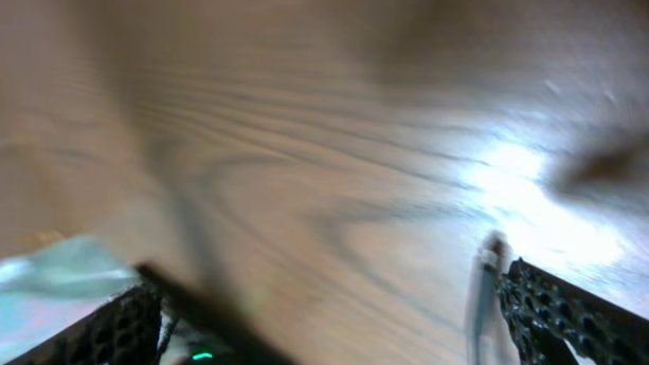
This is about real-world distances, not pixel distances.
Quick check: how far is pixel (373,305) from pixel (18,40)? 51.5 centimetres.
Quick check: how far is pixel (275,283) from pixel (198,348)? 16.5 centimetres.
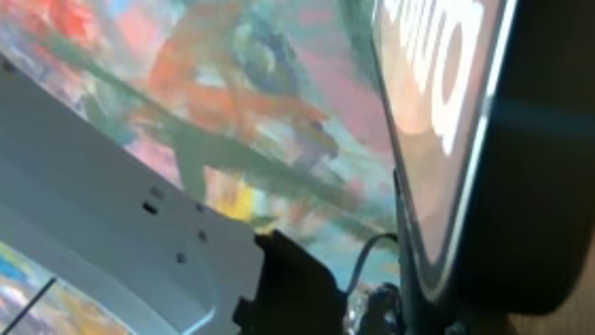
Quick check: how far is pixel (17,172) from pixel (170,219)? 6.8 centimetres.
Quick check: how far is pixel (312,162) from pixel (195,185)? 21.9 centimetres.
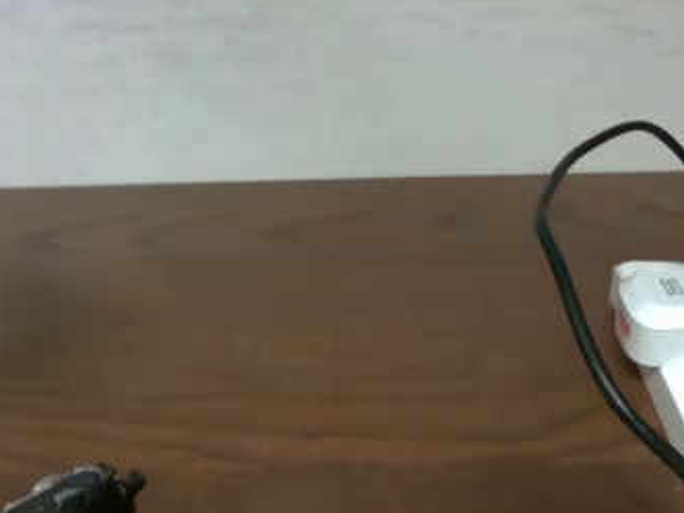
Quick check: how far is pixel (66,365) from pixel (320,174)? 27.5 centimetres.
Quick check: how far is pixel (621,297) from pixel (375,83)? 29.9 centimetres.
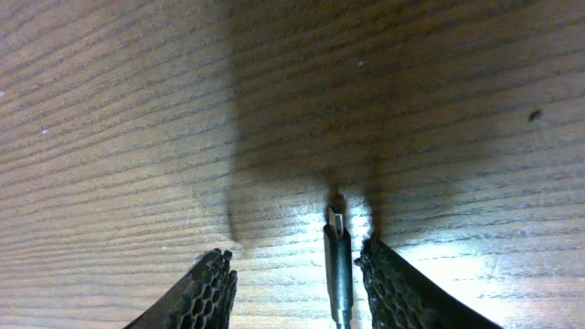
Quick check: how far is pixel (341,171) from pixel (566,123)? 5.1 centimetres.
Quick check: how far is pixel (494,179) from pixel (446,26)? 4.0 centimetres.
